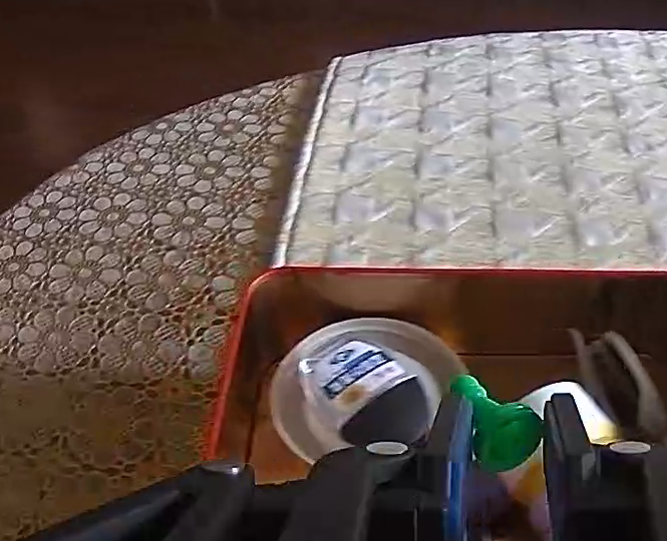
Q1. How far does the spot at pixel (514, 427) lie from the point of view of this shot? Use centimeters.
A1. It's roughly 14.3 centimeters from the lens.

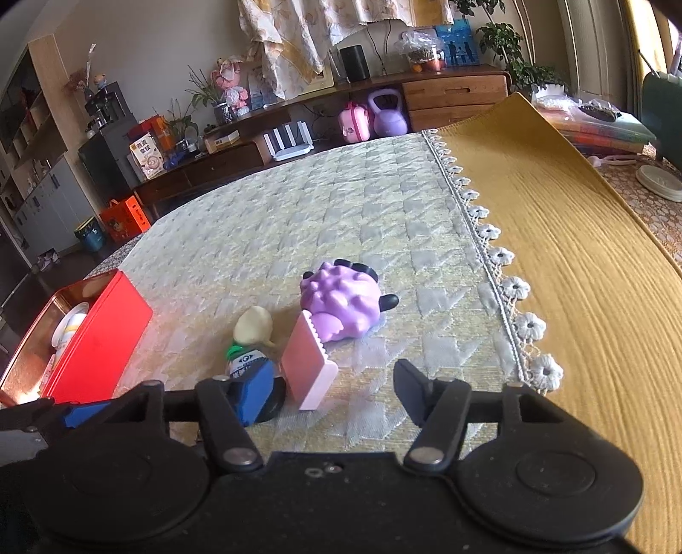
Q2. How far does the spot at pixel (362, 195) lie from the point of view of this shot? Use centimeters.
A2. It's roughly 35.2 centimeters from the lens.

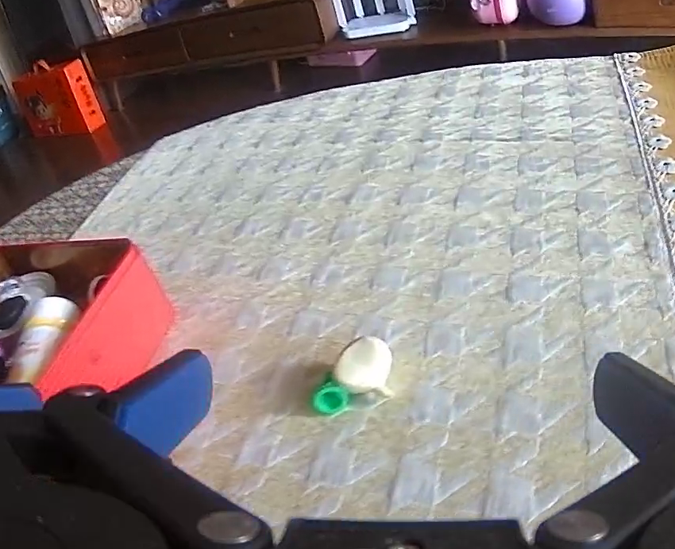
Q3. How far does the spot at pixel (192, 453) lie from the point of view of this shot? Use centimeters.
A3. It's roughly 30.7 centimeters from the lens.

